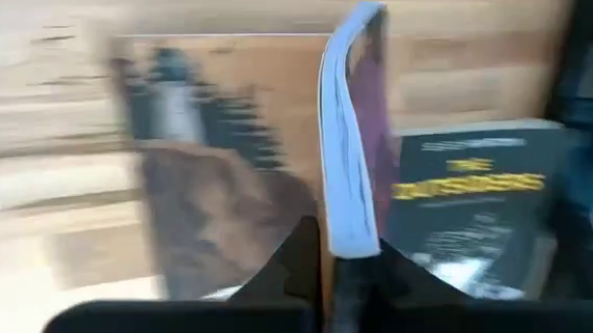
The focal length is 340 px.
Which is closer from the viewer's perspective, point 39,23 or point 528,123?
point 39,23

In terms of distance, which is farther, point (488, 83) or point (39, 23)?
point (488, 83)

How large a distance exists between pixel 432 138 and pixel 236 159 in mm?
134

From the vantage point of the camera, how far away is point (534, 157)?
25.3 cm

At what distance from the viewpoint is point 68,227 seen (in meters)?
0.218

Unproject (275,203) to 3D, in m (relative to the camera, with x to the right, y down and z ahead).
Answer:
(-0.013, 0.024, 0.216)

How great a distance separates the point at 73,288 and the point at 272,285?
0.791 ft

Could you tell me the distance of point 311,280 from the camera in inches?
2.47

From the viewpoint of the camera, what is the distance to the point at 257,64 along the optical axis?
0.198 meters

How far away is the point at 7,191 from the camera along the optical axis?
0.202 m

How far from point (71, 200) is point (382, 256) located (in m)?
0.215

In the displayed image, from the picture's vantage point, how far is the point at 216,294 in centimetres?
23.0

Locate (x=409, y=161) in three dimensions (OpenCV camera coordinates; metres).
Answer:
(0.079, -0.004, 0.232)

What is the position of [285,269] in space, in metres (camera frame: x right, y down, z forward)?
(-0.002, 0.021, 0.067)

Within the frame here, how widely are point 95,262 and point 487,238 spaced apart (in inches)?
11.94

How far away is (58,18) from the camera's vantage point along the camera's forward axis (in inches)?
6.98

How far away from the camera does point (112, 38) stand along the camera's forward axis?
0.611 ft

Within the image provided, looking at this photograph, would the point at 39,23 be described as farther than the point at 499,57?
No

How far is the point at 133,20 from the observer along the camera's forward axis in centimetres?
18.5

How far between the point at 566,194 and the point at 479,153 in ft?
0.315

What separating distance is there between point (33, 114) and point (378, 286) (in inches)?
8.50
